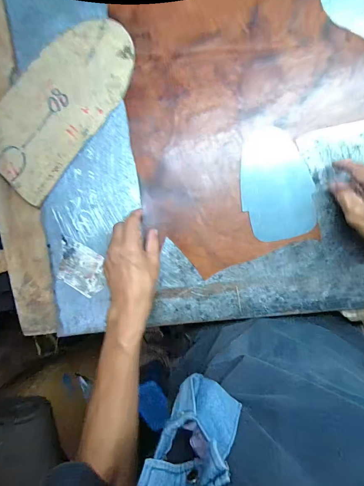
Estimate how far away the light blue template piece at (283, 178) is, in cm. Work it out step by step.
Endpoints: (272, 127), (281, 240)
True size ~ 17.1 cm
Apparent size = sqrt((281 - 272)**2 + (240 - 127)**2) = 113 px
Focal length ~ 270 px
Distance from the camera = focal length * true size / apparent size = 270 * 17.1 / 113 = 40.9 cm
